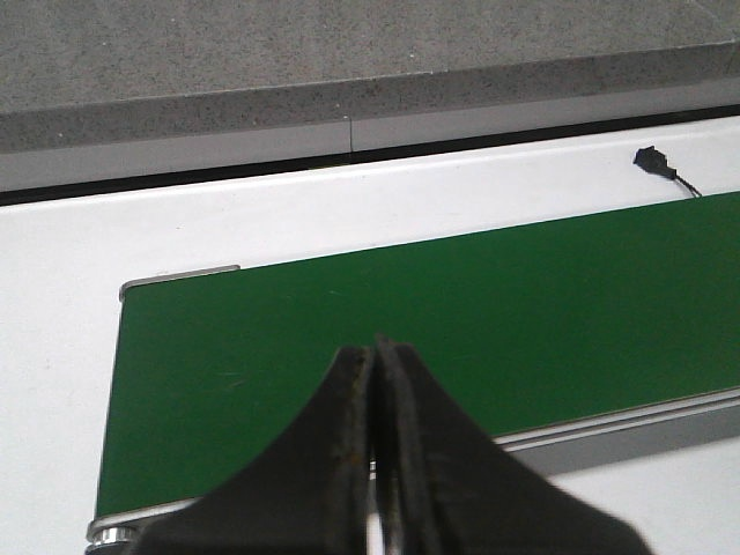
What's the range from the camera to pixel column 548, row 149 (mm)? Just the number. 589
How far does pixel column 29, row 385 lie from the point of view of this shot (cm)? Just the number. 40.5
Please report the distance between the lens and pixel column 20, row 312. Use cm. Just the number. 45.0
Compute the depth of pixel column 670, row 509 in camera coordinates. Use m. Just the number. 0.341
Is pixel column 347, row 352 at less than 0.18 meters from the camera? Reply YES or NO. YES
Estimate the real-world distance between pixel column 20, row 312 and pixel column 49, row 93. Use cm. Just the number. 19.0
